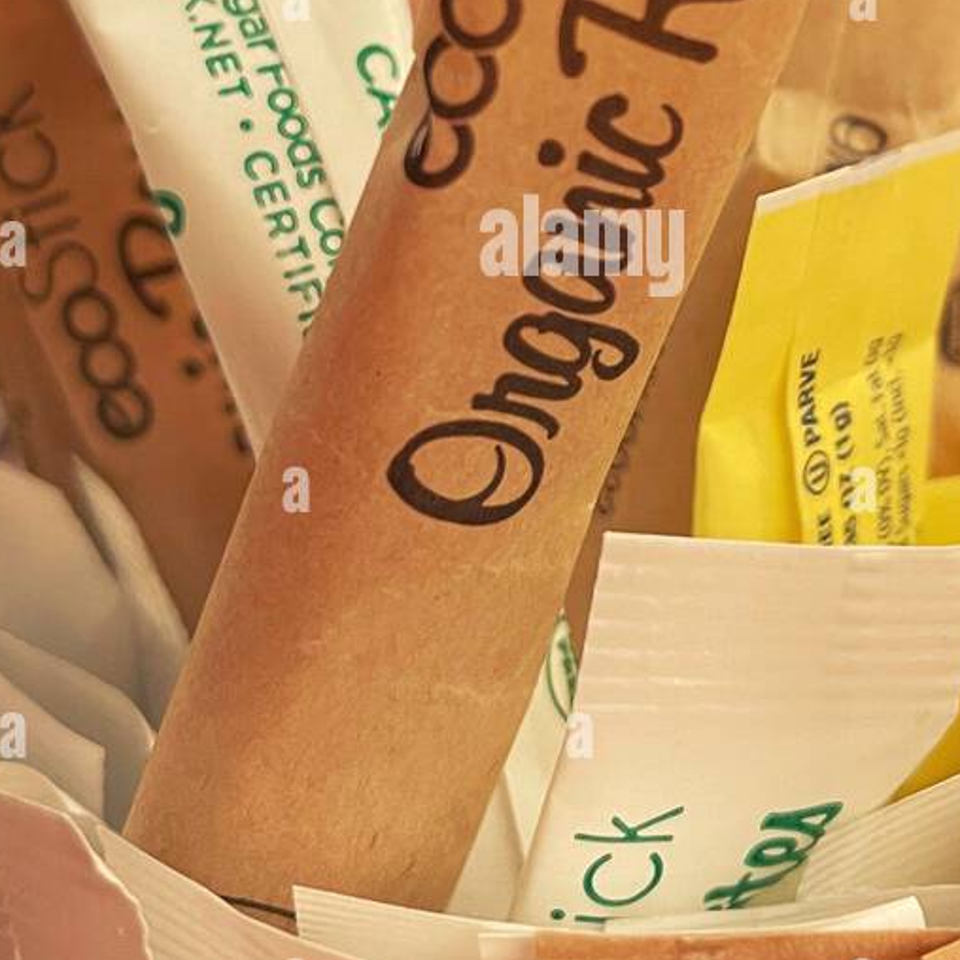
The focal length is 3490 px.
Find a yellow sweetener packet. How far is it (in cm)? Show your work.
Position in the image: (836, 352)
Edges: (771, 541), (909, 146)
Size in the image = sqrt((909 - 771)**2 + (541 - 146)**2) = 418 px
True size ~ 2.7 cm
Depth = focal length * true size / size in the image = 3490 * 2.7 / 418 = 22.5 cm
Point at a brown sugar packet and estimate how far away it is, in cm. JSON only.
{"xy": [569, 106], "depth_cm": 20.2}
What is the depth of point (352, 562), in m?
0.207
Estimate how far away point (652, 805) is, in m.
0.213
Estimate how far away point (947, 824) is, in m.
0.218
